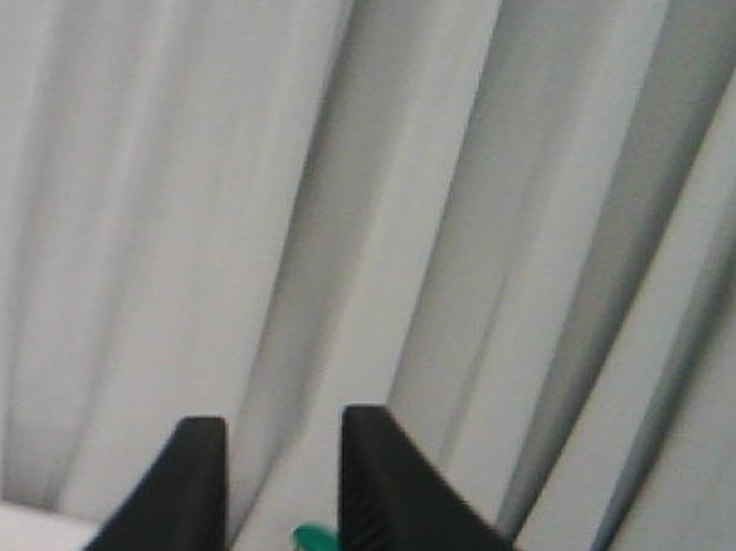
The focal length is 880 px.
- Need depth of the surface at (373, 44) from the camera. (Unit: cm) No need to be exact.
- 63 centimetres
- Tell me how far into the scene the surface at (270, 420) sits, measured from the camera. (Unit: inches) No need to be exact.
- 28 inches
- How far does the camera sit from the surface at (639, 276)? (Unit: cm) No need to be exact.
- 70 centimetres
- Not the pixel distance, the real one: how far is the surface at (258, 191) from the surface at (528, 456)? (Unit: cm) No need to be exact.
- 32 centimetres
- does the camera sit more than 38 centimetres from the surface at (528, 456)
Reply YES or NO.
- YES
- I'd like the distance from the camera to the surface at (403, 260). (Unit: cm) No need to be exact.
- 65 centimetres
